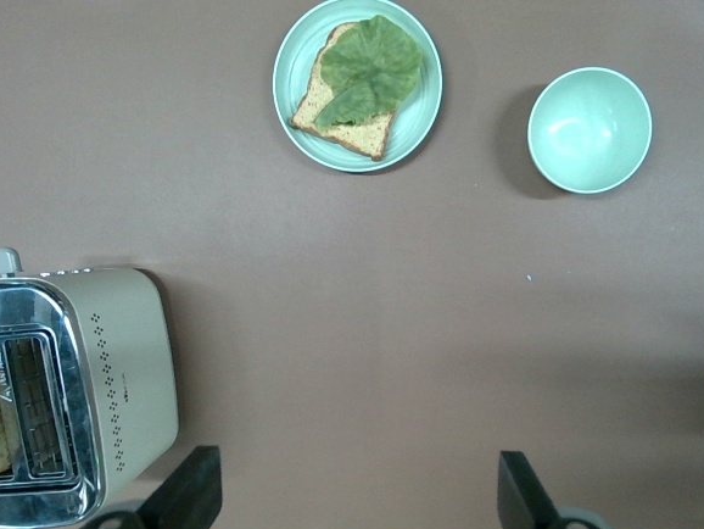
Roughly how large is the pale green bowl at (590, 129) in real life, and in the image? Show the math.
Actual size ≈ 13.8 cm
Edge pixels: (590, 67), (590, 193)
Apparent size = 193 − 67 = 126 px
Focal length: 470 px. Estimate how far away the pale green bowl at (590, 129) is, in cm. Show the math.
Distance from the camera = focal length × actual size ÷ apparent size = 470 × 13.8 ÷ 126 = 51.5 cm
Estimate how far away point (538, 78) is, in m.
0.56
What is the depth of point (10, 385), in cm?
45.7
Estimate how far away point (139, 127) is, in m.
0.59
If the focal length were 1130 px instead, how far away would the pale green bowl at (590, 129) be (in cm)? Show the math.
Distance from the camera = focal length × actual size ÷ apparent size = 1130 × 13.8 ÷ 126 = 123.8 cm
